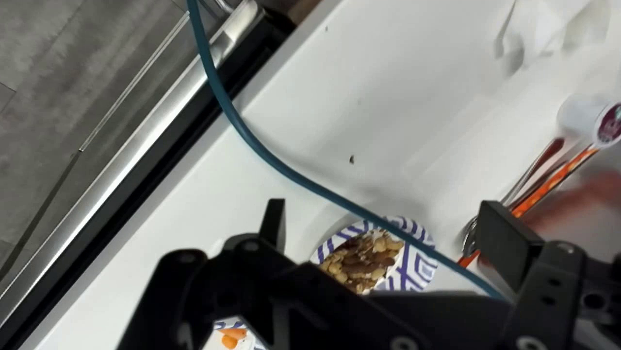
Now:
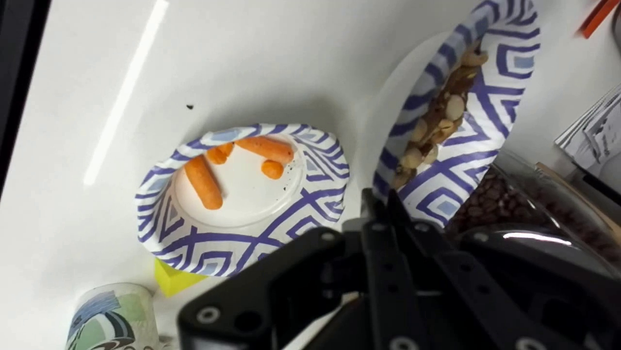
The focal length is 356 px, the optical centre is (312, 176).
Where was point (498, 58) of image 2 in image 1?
hidden
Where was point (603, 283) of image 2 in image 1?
on the gripper
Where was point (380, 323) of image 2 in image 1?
on the gripper
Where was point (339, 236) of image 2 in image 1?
on the gripper
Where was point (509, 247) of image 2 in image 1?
on the gripper
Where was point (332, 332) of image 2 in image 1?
on the gripper
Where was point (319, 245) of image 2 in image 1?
on the gripper
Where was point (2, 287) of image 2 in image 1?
out of view
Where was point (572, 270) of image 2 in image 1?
on the gripper
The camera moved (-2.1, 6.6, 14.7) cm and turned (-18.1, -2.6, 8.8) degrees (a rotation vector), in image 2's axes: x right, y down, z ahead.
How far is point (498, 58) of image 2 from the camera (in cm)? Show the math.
Match in image 1: hidden, so can't triangulate
Depth ≈ 19.5 cm
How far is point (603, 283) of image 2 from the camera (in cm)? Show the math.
Match in image 1: it moves with the camera, so can't triangulate
Depth ≈ 9.8 cm
